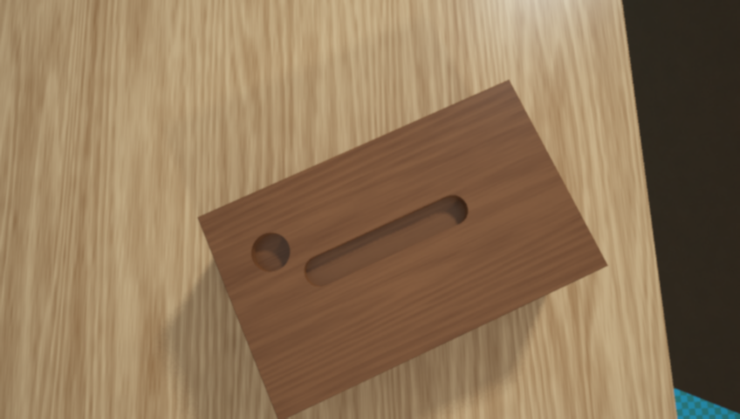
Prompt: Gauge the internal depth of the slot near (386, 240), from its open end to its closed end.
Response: 0.8 cm

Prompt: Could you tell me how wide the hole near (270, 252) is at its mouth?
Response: 2.1 cm

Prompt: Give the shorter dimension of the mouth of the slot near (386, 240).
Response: 1.7 cm

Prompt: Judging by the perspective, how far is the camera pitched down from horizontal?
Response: 82°

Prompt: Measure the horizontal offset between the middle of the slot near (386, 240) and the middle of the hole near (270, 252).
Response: 6.4 cm

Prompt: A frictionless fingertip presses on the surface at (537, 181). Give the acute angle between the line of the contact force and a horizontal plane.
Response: 90°

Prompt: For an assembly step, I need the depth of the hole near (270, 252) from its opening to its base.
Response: 0.8 cm

